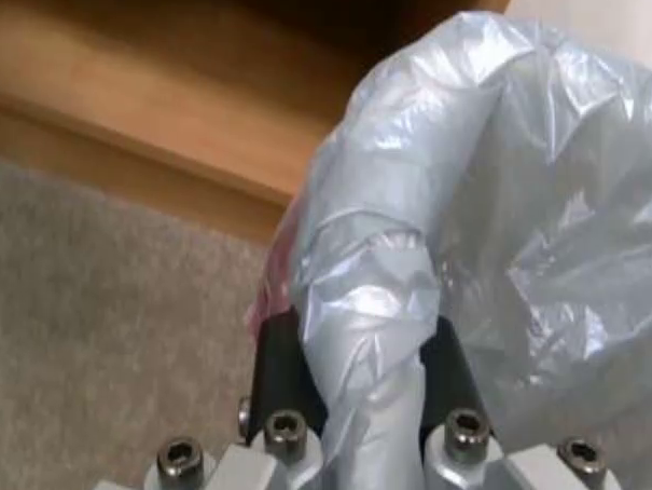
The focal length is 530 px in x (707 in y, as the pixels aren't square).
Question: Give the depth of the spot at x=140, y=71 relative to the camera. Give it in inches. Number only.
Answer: 18.1

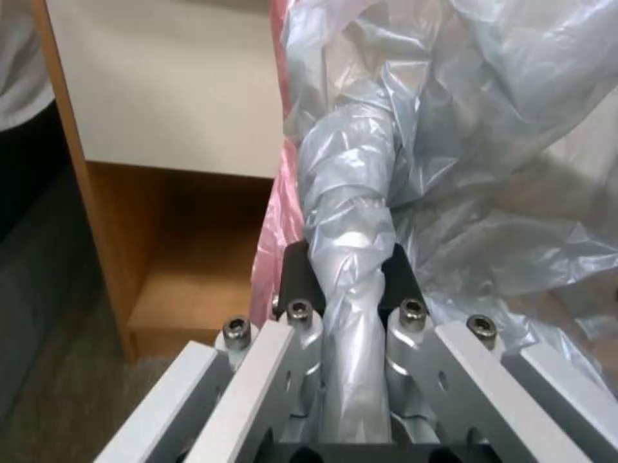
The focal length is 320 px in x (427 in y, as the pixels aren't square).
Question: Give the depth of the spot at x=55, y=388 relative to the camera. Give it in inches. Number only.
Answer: 18.1

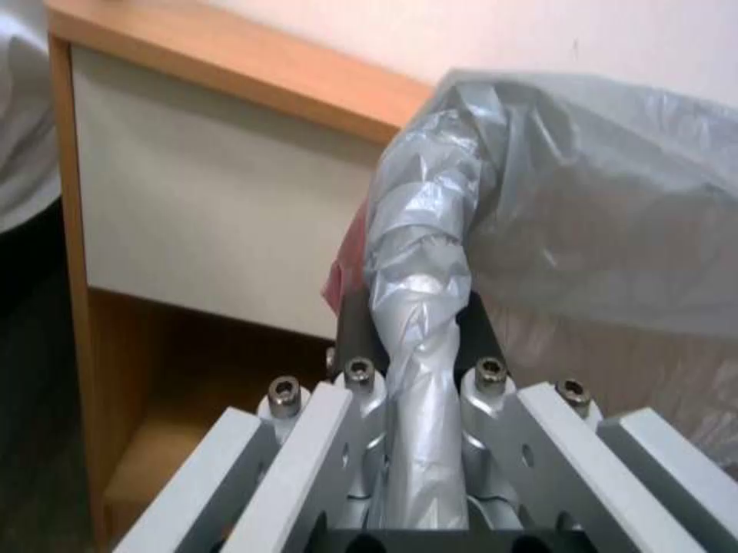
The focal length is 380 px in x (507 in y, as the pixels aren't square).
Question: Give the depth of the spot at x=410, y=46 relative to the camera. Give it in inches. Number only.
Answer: 22.2

